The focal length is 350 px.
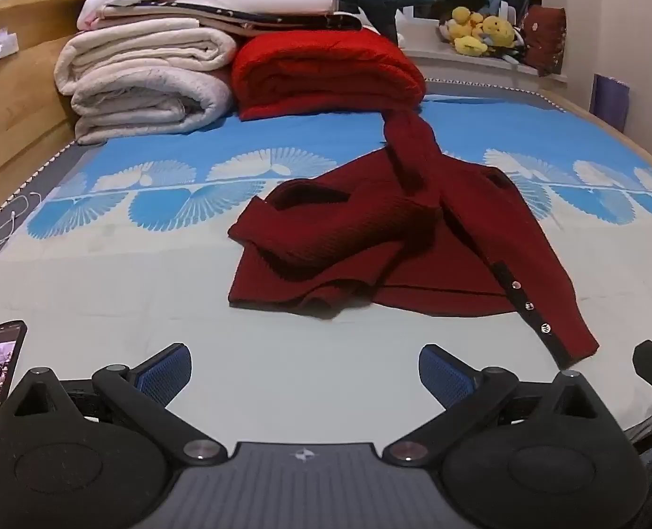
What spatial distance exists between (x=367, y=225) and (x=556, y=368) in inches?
12.17

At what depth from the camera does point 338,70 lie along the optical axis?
93.0 cm

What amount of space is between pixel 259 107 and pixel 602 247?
3.244 feet

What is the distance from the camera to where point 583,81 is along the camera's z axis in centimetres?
121.8

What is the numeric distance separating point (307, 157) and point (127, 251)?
447 mm

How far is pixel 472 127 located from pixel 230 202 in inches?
30.71

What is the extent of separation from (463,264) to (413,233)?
0.085m

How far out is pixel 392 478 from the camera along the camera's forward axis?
5.3 cm

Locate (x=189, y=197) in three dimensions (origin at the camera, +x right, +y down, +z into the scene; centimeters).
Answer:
(-27.2, -13.4, 65.9)

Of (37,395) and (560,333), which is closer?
(37,395)

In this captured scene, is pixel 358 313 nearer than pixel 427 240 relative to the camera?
Yes

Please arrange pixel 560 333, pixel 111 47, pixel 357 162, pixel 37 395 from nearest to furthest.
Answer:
pixel 37 395 < pixel 560 333 < pixel 357 162 < pixel 111 47

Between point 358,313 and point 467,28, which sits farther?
point 467,28

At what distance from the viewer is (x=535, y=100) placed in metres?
1.339

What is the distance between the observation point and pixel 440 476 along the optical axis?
53 mm

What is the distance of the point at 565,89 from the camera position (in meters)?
1.375

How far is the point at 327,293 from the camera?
422mm

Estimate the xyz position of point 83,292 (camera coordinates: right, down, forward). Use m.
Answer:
(-0.379, 0.044, 0.458)

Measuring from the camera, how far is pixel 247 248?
51.3 centimetres

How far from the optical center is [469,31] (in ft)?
4.550

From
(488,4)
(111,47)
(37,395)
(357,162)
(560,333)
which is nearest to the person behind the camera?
(37,395)

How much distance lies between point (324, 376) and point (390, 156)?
20.27 inches

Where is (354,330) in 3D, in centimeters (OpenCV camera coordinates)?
(3.4, 7.9, 41.3)
